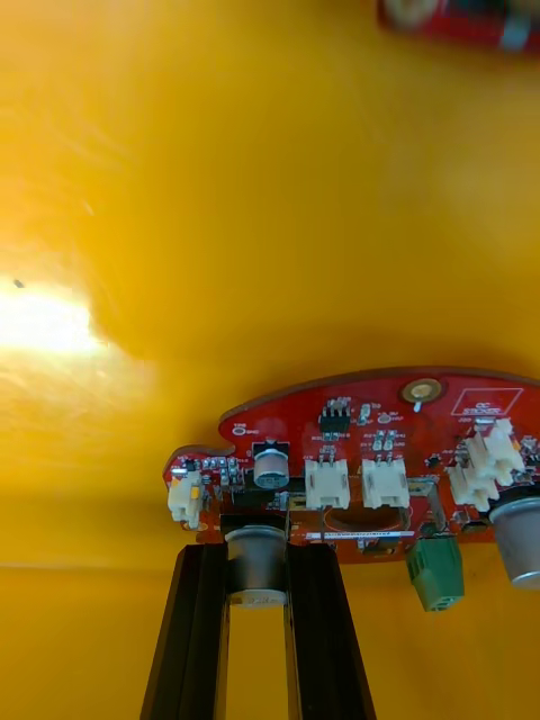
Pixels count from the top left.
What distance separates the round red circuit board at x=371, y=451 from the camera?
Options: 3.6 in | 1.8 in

3.6 in

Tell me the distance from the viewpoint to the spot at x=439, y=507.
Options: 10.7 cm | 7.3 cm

10.7 cm

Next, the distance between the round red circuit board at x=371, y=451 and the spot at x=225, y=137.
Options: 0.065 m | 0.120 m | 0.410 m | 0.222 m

0.065 m

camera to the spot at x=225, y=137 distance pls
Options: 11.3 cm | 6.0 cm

6.0 cm

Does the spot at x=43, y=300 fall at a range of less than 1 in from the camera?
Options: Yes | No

No

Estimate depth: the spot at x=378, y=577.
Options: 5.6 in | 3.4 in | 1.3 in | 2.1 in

5.6 in

